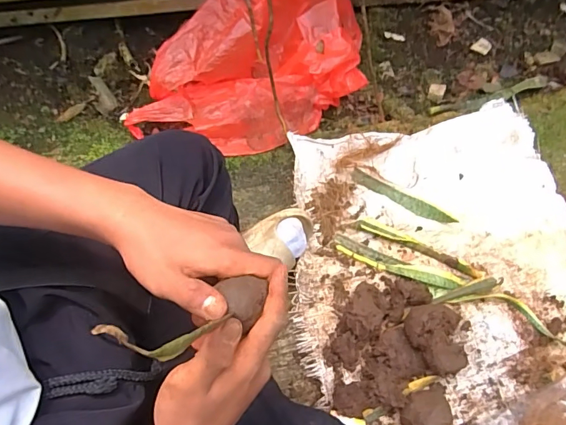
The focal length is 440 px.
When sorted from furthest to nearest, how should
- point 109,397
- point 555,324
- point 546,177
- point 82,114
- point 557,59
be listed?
1. point 557,59
2. point 82,114
3. point 546,177
4. point 555,324
5. point 109,397

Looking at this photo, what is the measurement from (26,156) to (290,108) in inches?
23.38

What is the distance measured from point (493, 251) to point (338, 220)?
0.906 ft

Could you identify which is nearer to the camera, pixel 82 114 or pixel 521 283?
pixel 521 283

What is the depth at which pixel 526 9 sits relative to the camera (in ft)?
3.950

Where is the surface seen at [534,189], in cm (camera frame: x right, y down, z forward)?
(48.4, -4.4, 80.8)

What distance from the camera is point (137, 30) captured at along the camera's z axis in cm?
107.2

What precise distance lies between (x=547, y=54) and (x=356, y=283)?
839 millimetres

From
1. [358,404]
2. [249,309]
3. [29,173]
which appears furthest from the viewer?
[358,404]

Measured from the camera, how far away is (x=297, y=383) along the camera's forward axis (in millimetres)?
644

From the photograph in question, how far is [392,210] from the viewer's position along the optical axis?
801 millimetres

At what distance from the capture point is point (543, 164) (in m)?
0.831

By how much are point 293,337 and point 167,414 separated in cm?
38.1

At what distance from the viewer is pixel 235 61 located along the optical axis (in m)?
0.853

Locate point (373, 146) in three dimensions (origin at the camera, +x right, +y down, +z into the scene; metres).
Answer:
(0.181, -0.127, 0.851)

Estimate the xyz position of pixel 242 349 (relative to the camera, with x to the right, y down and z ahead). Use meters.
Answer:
(-0.029, 0.101, 0.319)

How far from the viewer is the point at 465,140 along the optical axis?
836mm

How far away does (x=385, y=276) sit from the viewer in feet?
2.368

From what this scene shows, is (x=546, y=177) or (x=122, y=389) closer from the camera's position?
(x=122, y=389)

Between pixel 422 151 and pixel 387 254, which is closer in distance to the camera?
pixel 387 254

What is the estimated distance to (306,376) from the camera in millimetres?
646

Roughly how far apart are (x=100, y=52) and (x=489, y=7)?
101.2 cm

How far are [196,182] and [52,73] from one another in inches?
25.73
